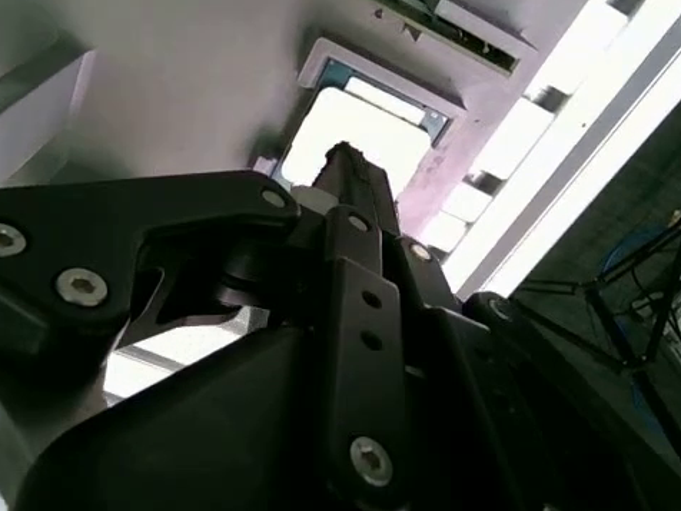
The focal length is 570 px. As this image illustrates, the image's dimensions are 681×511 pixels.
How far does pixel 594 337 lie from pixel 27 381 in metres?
1.391

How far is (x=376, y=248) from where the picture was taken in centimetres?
12.0

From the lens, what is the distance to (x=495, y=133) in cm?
21.6

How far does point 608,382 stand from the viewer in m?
1.505

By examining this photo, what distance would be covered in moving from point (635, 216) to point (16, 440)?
1.339 metres

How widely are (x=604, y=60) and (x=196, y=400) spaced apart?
19.2 centimetres

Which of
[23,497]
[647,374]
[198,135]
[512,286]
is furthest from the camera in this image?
[647,374]

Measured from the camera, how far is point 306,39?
189mm

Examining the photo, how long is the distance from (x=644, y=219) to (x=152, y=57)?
4.121 ft

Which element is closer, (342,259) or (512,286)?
(342,259)

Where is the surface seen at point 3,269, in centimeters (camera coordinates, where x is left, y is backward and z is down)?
(4.3, -7.0, 0.2)

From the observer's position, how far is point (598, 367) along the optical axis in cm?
147.4

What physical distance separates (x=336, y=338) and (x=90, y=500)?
0.128ft

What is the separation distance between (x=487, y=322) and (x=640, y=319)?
134.0 cm

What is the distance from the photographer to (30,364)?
0.231ft

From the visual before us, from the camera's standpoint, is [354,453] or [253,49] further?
[253,49]

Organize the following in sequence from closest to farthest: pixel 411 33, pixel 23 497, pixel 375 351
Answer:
pixel 23 497
pixel 375 351
pixel 411 33

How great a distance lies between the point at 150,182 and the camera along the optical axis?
10.2cm

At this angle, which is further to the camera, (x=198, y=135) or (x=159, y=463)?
(x=198, y=135)

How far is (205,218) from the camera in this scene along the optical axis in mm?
100

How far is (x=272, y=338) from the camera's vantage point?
89mm

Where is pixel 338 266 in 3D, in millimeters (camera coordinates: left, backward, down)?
(0, -102, 2)

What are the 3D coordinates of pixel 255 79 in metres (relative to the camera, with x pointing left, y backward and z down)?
(0.030, -0.197, -0.063)
